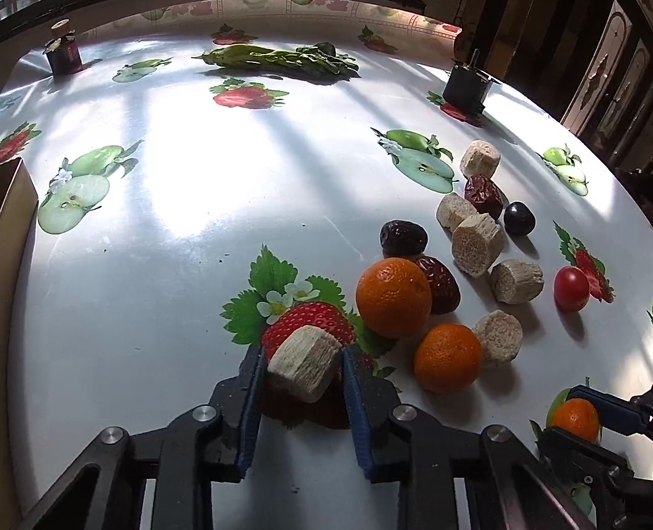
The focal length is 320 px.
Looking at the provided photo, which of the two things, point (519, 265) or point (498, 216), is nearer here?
point (519, 265)

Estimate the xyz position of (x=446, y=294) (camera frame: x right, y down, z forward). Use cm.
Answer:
(6.0, 1.5, 14.8)

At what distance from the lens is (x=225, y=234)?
0.162 m

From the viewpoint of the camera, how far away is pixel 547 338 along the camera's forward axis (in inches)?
6.38

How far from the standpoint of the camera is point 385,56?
45.7 centimetres

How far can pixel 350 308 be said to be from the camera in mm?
150

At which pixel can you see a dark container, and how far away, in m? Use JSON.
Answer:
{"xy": [465, 86], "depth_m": 0.335}

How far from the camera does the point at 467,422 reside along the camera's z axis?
0.124m

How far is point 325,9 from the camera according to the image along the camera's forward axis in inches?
17.13

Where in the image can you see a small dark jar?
(64, 55)

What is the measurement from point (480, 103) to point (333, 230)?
0.331m

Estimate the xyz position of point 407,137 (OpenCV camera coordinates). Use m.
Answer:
(0.076, -0.118, 0.269)

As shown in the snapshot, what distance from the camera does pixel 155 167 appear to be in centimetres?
18.6

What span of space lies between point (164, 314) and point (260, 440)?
0.231ft

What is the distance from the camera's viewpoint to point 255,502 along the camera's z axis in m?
0.091

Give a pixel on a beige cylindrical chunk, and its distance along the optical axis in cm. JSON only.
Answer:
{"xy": [304, 370], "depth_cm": 11.0}

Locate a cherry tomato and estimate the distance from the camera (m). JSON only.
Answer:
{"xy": [570, 288], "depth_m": 0.166}

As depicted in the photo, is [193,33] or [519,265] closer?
[519,265]

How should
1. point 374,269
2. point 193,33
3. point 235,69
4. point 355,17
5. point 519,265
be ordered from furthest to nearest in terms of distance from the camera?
point 355,17 → point 193,33 → point 235,69 → point 519,265 → point 374,269

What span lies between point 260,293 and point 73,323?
97 mm
